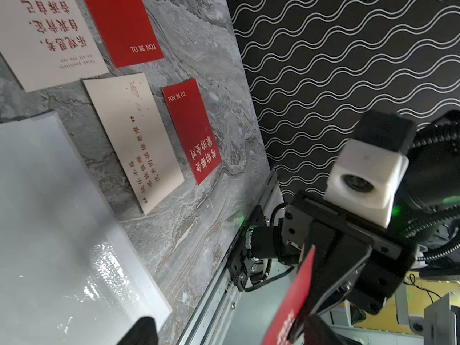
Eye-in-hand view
To bring the cream card at pixel (122,97) to the horizontal middle of the image, push it to the right.
To line the red card at pixel (183,97) up with the gripper, the robot's other arm would have to move it in this image to the right.
